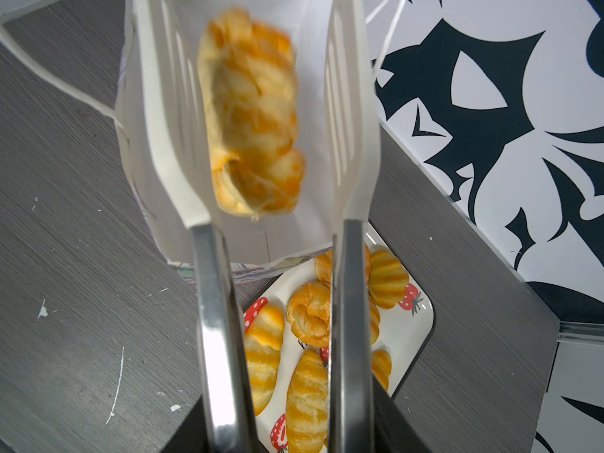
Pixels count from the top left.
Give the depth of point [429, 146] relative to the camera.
53.4 cm
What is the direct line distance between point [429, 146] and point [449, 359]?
39.3 cm
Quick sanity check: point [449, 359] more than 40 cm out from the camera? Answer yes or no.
Yes
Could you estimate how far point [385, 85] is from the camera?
51.3 cm
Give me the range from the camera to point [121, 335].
31.5 cm
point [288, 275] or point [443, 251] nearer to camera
Point [288, 275]
